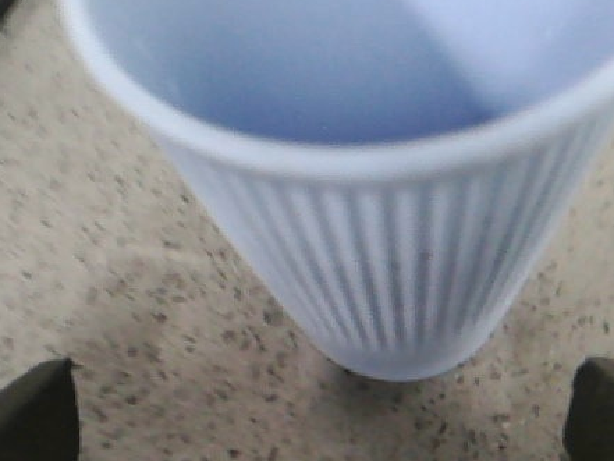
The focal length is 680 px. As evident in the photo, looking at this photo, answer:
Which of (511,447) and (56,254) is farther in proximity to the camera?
(56,254)

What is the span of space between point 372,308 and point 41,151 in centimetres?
15.4

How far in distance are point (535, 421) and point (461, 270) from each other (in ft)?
0.25

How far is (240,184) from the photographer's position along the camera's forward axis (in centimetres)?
7.8

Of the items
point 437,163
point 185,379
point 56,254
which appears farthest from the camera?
point 56,254

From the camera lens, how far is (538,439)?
154 mm

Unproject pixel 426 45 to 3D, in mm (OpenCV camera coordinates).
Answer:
(25, -38, 140)

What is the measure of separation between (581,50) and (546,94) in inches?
0.62

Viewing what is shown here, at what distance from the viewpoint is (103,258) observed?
0.653 ft

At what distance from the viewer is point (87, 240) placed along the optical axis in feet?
0.67

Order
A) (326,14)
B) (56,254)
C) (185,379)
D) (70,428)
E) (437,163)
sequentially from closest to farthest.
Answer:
1. (437,163)
2. (70,428)
3. (326,14)
4. (185,379)
5. (56,254)

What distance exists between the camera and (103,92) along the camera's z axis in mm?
233

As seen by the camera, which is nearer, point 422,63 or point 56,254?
point 422,63

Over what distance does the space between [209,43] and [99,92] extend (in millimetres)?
123

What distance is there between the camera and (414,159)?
0.226 ft

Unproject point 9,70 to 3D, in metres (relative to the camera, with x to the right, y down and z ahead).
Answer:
(-0.105, -0.056, 0.246)

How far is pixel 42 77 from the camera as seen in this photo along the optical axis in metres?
0.24

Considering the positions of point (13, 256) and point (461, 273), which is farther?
point (13, 256)

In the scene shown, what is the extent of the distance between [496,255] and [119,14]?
64 millimetres

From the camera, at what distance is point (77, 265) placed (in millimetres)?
199

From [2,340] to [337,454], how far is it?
0.320 ft

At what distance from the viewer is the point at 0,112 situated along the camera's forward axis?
0.24 meters

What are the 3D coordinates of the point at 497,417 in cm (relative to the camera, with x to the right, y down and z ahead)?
(4.5, 4.4, 15.8)
